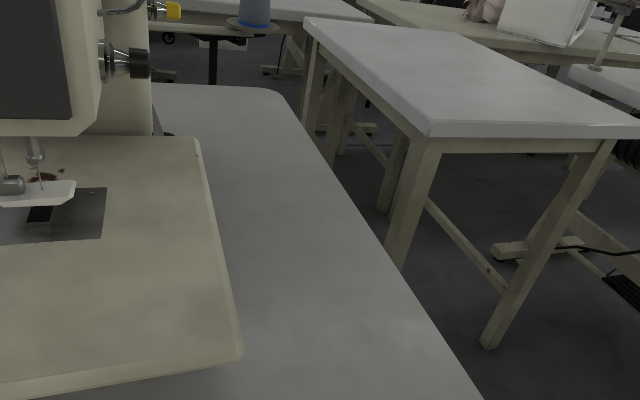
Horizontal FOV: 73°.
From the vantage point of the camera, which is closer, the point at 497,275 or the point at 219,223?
the point at 219,223

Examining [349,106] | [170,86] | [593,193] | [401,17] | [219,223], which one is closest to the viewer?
[219,223]

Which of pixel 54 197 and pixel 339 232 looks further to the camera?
pixel 339 232

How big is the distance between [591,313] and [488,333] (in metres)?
0.517

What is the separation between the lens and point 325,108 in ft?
7.772

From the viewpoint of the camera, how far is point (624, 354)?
140.2cm

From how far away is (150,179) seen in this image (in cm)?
33.3

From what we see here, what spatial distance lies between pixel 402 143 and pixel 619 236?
3.937 ft

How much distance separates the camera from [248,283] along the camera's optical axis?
34.2cm

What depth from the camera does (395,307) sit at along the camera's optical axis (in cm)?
34.6

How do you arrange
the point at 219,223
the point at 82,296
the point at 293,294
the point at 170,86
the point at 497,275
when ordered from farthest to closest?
the point at 497,275
the point at 170,86
the point at 219,223
the point at 293,294
the point at 82,296

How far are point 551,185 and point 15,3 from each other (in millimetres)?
2611

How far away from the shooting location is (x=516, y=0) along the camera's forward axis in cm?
159.7

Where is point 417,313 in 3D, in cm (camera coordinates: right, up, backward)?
(7.7, -9.0, -34.4)

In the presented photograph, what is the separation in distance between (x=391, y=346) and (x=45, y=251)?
232mm

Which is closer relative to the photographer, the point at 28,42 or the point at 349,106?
the point at 28,42

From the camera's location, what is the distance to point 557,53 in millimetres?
1652

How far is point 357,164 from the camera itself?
2.219m

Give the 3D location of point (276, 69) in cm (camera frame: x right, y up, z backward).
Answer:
(-31.6, 94.7, -315.1)

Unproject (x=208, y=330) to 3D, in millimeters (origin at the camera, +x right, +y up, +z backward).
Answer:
(-58, -68, -226)

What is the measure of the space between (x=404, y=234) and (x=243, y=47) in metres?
3.105

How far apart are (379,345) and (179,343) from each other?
151 mm

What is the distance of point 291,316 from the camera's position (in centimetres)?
32.1
